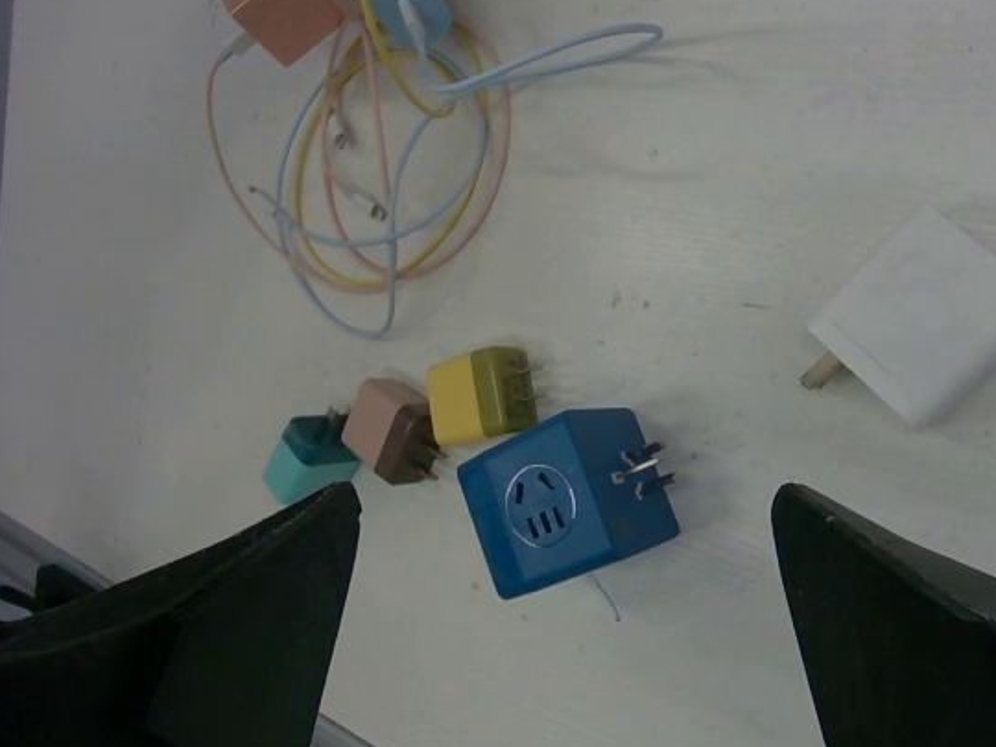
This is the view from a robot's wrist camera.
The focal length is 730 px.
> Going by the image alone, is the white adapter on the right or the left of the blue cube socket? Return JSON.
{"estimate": "right"}
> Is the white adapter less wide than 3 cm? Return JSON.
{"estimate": false}
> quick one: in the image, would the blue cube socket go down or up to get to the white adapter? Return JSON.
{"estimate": "up"}
